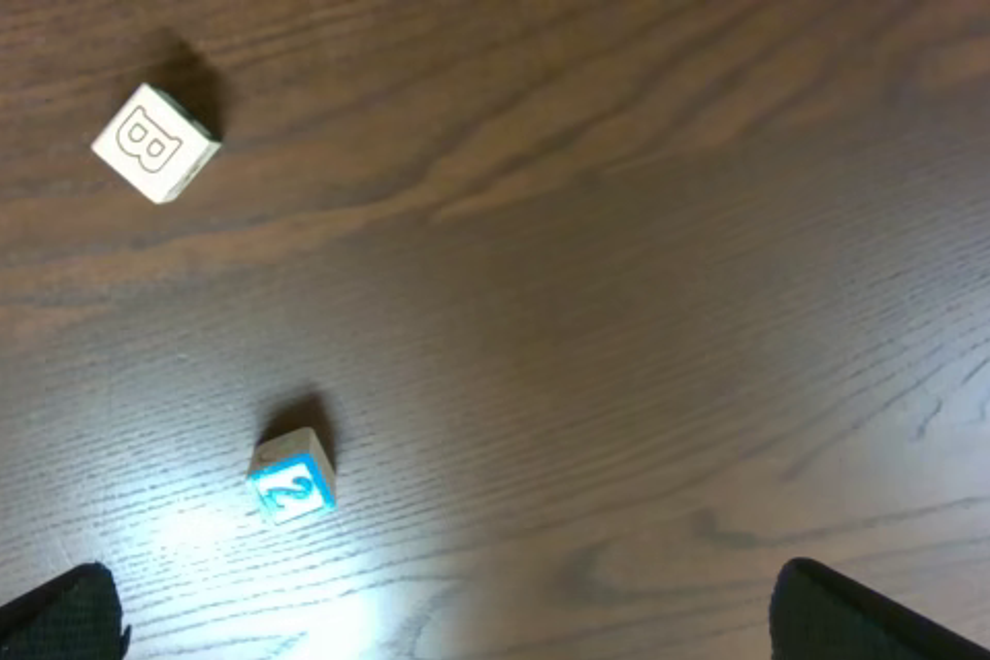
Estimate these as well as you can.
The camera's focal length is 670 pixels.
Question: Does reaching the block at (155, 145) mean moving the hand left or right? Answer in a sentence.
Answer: Relative to the gripper, the block at (155, 145) is on the left.

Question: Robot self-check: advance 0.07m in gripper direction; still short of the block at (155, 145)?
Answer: Yes.

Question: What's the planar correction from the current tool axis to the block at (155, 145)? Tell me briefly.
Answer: It's 0.101m to the left and 0.045m up.

